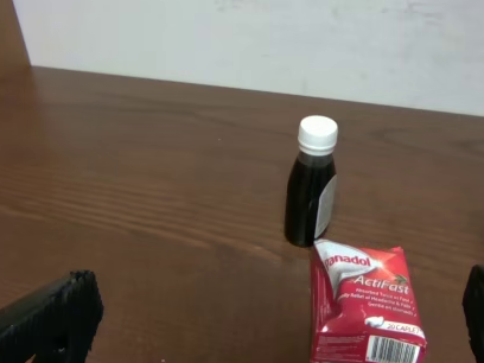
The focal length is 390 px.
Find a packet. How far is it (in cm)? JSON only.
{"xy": [367, 322], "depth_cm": 23.7}
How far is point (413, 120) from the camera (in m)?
0.565
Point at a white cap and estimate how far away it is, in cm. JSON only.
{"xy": [319, 128], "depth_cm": 29.4}
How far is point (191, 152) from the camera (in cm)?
46.7
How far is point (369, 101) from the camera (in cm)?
61.0
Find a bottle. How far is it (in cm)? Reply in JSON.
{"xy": [311, 188], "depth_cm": 31.1}
